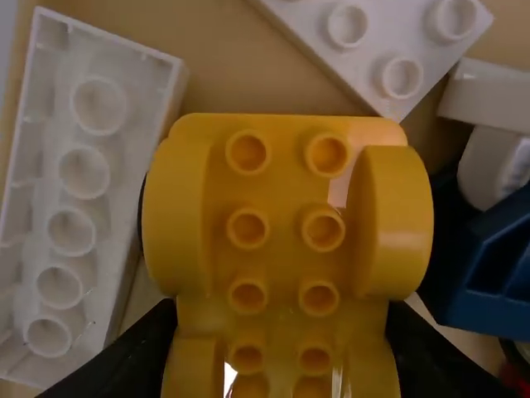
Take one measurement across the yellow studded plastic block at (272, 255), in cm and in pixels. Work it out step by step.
Physical span ≈ 5.8 cm
Edges: (144, 255), (430, 255)
Span in pixels = 430 − 144 = 286 px
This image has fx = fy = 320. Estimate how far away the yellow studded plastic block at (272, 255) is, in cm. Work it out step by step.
Distance = focal length × physical span / span in pixels = 320 × 5.8 / 286 = 6.5 cm
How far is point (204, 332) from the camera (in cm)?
7.7
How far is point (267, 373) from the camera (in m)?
0.080
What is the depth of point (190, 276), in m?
0.068
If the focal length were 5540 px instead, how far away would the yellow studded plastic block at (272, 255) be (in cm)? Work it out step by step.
Distance = focal length × physical span / span in pixels = 5540 × 5.8 / 286 = 112.3 cm
